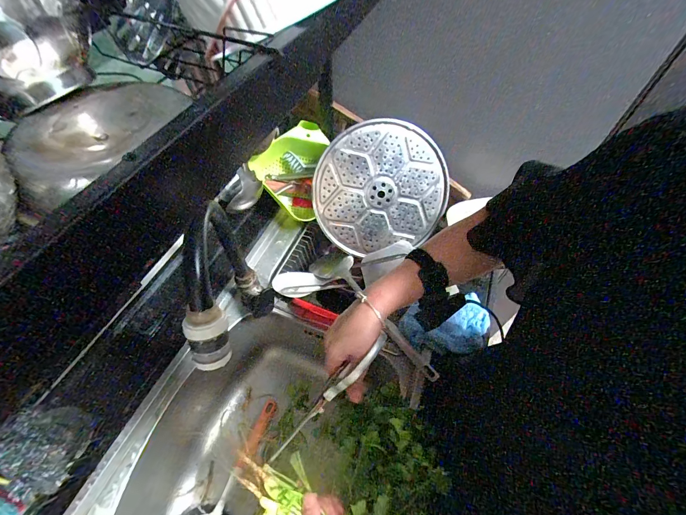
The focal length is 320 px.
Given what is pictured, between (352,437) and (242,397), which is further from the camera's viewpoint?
(242,397)

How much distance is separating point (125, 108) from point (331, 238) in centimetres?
50.8

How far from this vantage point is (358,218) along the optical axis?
0.710 meters

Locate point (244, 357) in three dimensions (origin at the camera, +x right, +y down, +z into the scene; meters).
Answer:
(-0.232, 0.233, 0.748)

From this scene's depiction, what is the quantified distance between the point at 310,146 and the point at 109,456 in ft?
2.195

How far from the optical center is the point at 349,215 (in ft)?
2.310

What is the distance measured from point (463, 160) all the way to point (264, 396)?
69.8cm

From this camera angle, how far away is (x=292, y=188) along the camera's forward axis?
0.756m

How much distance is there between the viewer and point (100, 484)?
0.466 metres

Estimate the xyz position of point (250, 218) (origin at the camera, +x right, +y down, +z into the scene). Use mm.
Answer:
(-216, -92, 742)

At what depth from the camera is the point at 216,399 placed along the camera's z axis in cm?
71.7

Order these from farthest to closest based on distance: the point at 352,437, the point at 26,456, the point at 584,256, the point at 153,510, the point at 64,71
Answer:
the point at 153,510, the point at 352,437, the point at 584,256, the point at 26,456, the point at 64,71

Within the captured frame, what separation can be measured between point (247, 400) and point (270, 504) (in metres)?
0.398

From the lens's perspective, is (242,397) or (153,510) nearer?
(153,510)

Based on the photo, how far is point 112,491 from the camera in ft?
1.537

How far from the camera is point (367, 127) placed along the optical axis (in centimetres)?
65.2

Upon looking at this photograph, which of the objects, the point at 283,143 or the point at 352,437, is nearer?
the point at 352,437

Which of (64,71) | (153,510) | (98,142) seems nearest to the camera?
(98,142)

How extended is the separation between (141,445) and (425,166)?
72.5 centimetres

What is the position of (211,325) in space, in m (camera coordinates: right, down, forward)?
(-0.135, 0.069, 0.326)

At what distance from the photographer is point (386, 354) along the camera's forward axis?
590mm

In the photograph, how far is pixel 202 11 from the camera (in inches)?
10.81

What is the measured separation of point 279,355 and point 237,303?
7.45 inches
